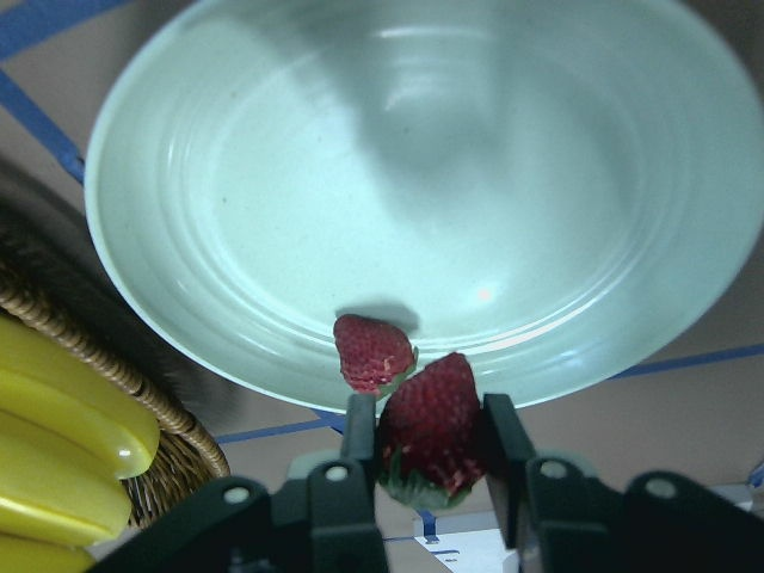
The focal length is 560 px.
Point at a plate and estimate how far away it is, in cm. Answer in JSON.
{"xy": [518, 182], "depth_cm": 17.3}
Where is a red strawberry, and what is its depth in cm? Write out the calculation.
Pixel: (427, 429)
Edges: (425, 368), (434, 509)
Apparent span = sqrt((434 - 425)^2 + (509 - 368)^2) = 141 px
Actual span: about 3.6 cm
Depth = focal length * actual span / apparent span = 560 * 3.6 / 141 = 14.3 cm
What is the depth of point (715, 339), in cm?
25.0
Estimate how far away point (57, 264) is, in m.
0.211
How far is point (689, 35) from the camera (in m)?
0.119
